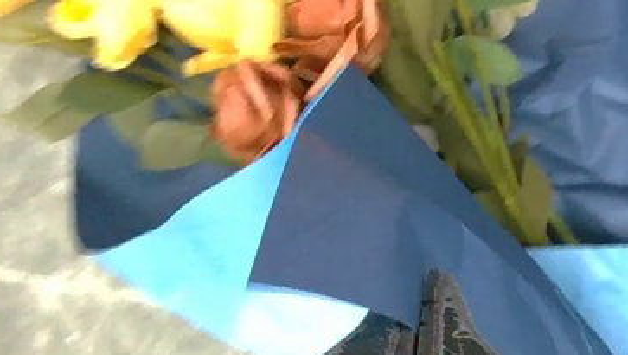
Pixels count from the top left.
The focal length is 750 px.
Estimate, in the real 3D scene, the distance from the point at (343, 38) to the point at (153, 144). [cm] about 9.6 cm
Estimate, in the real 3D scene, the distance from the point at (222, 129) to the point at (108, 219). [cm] about 6.3 cm
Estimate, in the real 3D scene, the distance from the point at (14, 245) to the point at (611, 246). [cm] about 26.9 cm
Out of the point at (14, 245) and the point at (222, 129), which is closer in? the point at (222, 129)
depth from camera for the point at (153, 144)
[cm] about 32.6 cm
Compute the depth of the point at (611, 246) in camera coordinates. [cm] about 31.7 cm
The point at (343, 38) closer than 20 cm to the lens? no
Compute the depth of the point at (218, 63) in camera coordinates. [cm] about 29.6 cm
